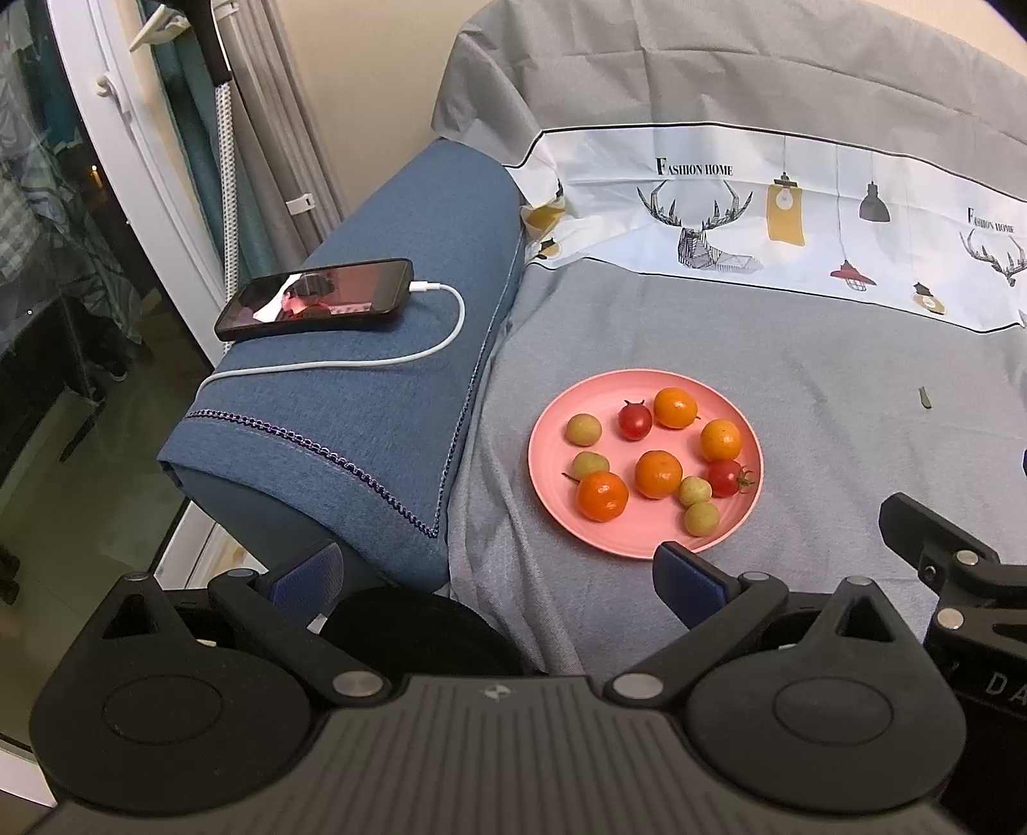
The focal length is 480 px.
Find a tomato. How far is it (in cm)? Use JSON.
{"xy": [601, 497], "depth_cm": 34.8}
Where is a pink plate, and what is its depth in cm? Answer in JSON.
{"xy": [647, 523], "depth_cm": 35.6}
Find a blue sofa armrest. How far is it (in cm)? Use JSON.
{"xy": [354, 453], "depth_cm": 28.0}
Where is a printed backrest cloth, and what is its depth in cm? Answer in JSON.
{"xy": [839, 149], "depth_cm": 50.5}
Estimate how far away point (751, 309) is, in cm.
51.7
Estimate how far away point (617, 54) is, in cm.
52.7
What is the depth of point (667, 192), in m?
0.646
